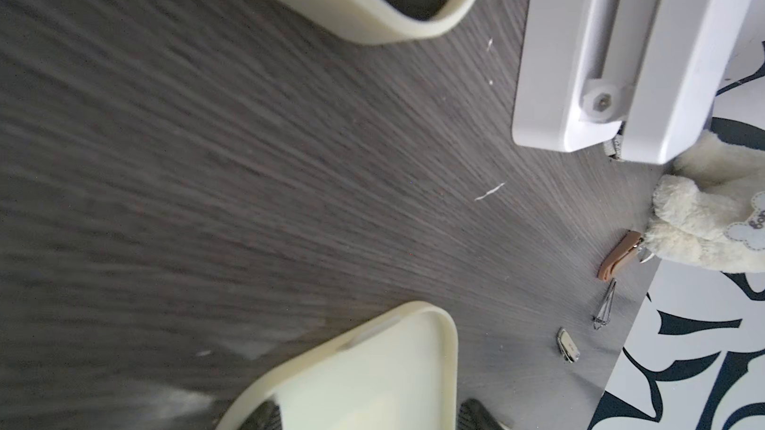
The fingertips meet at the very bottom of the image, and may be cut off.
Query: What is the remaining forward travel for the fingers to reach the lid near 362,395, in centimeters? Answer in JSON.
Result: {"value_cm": 2}
